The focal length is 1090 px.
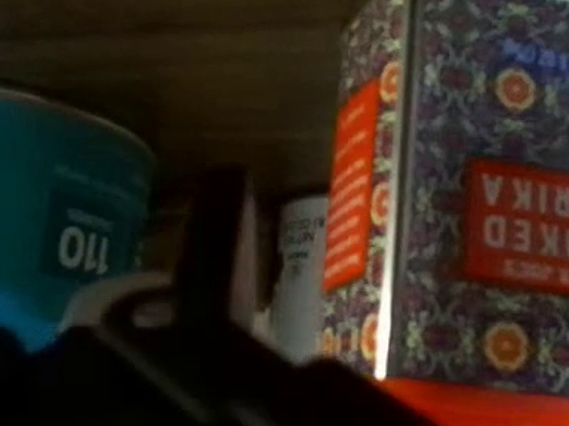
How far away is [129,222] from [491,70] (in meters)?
0.14

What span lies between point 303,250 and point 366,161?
6.22 inches

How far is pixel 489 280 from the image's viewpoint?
17.2 centimetres

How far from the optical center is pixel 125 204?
0.30 metres

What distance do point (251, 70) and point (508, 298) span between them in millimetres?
105

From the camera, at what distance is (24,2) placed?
230mm

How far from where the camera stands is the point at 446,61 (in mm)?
180

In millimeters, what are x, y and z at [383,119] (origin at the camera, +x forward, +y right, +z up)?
(184, 17, 16)

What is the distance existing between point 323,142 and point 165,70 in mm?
61

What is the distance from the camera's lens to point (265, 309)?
354 millimetres

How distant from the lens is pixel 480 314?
0.17m

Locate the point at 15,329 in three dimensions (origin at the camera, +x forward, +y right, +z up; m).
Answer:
(0.266, -0.063, -0.027)

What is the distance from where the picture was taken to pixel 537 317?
0.17 metres

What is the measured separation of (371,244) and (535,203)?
28 millimetres

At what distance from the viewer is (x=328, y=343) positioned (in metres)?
0.19

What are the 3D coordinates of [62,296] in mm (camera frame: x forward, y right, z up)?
(275, -54, -20)

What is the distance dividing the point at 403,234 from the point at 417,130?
0.02 metres

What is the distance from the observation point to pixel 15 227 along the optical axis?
0.885 ft
